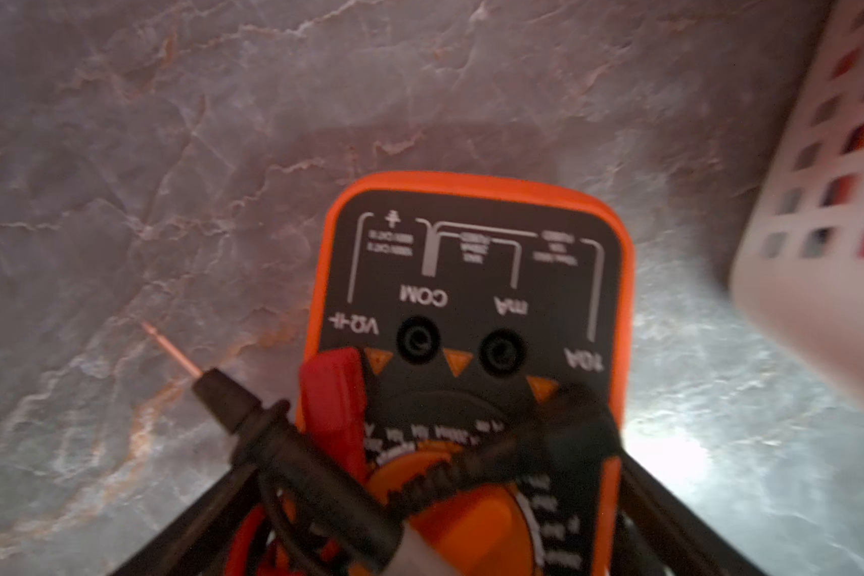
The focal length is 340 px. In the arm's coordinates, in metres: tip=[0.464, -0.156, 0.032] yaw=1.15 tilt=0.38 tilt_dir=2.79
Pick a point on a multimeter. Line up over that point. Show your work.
Multimeter: pixel (475, 284)
Spot straight below the gripper: (432, 463)
Offset right in the picture ≈ 0.010 m
Offset up in the picture ≈ 0.049 m
Picture right, in the arm's axes = (cos(yaw), sin(yaw)) = (cos(1.15), sin(1.15)) = (0.408, 0.913)
Picture up, in the arm's axes = (-sin(yaw), cos(yaw)) = (-0.913, 0.408)
Move = offset right × picture right + offset up × picture up = 0.010 × (0.408, 0.913) + 0.049 × (-0.913, 0.408) = (-0.041, 0.029) m
New position = tip + move = (0.464, -0.156) + (-0.041, 0.029) = (0.423, -0.127) m
Distance to move = √((-0.041)² + 0.029²) = 0.050 m
Lined up already (within 0.02 m)? 0.050 ≥ 0.02, so no
